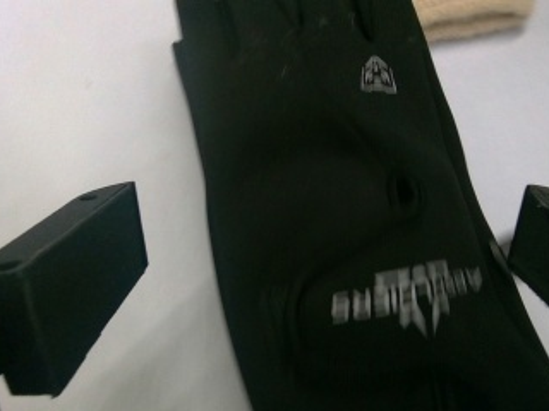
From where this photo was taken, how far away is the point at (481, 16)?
Around 6.5 inches.

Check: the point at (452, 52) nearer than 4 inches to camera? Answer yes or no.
No.

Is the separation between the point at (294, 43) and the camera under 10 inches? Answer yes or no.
Yes.

